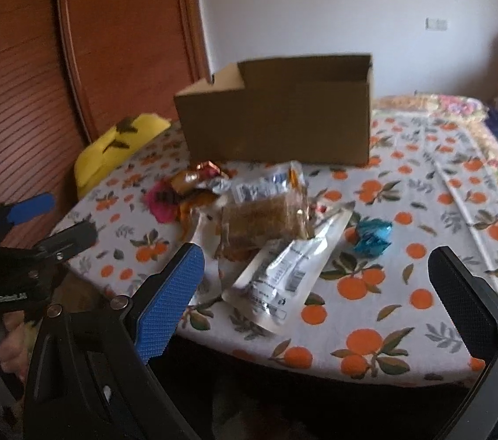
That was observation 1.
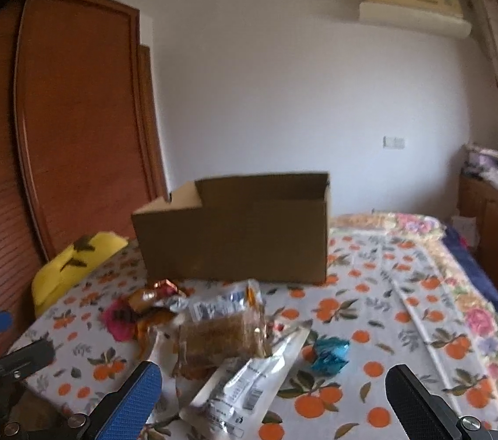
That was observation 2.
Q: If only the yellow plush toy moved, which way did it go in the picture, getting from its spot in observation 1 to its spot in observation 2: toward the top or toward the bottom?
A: toward the bottom
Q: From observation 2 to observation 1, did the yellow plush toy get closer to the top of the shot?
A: yes
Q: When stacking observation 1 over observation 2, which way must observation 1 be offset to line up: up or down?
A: down
